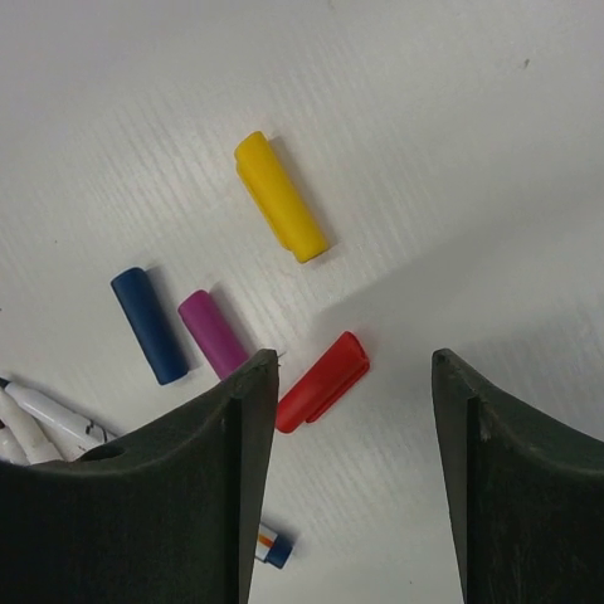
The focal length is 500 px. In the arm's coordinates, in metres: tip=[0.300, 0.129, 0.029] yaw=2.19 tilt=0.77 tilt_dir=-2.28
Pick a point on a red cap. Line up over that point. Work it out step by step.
Red cap: pixel (342, 365)
Spot straight below the gripper: (361, 353)
Offset right in the picture ≈ -0.007 m
Offset up in the picture ≈ -0.004 m
Picture right, in the arm's axes = (cos(yaw), sin(yaw)) = (cos(2.19), sin(2.19)) = (-0.580, 0.814)
Picture up, in the arm's axes = (-sin(yaw), cos(yaw)) = (-0.814, -0.580)
Move = offset right · picture right + offset up · picture up = -0.007 · (-0.580, 0.814) + (-0.004) · (-0.814, -0.580) = (0.007, -0.003) m
New position = tip + move = (0.300, 0.129) + (0.007, -0.003) = (0.307, 0.126) m
Length of the move = √(0.007² + (-0.003)²) = 0.008 m
Lined up before the move (within 0.02 m)? 0.008 < 0.02, so yes
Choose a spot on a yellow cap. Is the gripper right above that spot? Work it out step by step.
Yellow cap: pixel (262, 173)
Spot straight below the gripper: (361, 353)
Offset right in the picture ≈ -0.030 m
Offset up in the picture ≈ 0.057 m
Picture right, in the arm's axes = (cos(yaw), sin(yaw)) = (cos(2.19), sin(2.19)) = (-0.580, 0.814)
Picture up, in the arm's axes = (-sin(yaw), cos(yaw)) = (-0.814, -0.580)
Move = offset right · picture right + offset up · picture up = -0.030 · (-0.580, 0.814) + 0.057 · (-0.814, -0.580) = (-0.029, -0.057) m
New position = tip + move = (0.300, 0.129) + (-0.029, -0.057) = (0.271, 0.072) m
Length of the move = √((-0.029)² + (-0.057)²) = 0.064 m
Lined up (within 0.02 m)? 0.064 ≥ 0.02, so no
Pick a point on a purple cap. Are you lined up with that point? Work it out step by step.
Purple cap: pixel (200, 313)
Spot straight below the gripper: (361, 353)
Offset right in the picture ≈ -0.055 m
Offset up in the picture ≈ 0.012 m
Picture right, in the arm's axes = (cos(yaw), sin(yaw)) = (cos(2.19), sin(2.19)) = (-0.580, 0.814)
Picture up, in the arm's axes = (-sin(yaw), cos(yaw)) = (-0.814, -0.580)
Move = offset right · picture right + offset up · picture up = -0.055 · (-0.580, 0.814) + 0.012 · (-0.814, -0.580) = (0.022, -0.052) m
New position = tip + move = (0.300, 0.129) + (0.022, -0.052) = (0.322, 0.077) m
Length of the move = √(0.022² + (-0.052)²) = 0.056 m
Lined up (within 0.02 m)? 0.056 ≥ 0.02, so no
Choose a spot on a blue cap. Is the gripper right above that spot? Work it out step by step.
Blue cap: pixel (132, 288)
Spot straight below the gripper: (361, 353)
Offset right in the picture ≈ -0.079 m
Offset up in the picture ≈ 0.020 m
Picture right, in the arm's axes = (cos(yaw), sin(yaw)) = (cos(2.19), sin(2.19)) = (-0.580, 0.814)
Picture up, in the arm's axes = (-sin(yaw), cos(yaw)) = (-0.814, -0.580)
Move = offset right · picture right + offset up · picture up = -0.079 · (-0.580, 0.814) + 0.020 · (-0.814, -0.580) = (0.030, -0.076) m
New position = tip + move = (0.300, 0.129) + (0.030, -0.076) = (0.330, 0.053) m
Length of the move = √(0.030² + (-0.076)²) = 0.082 m
Lined up (within 0.02 m)? 0.082 ≥ 0.02, so no
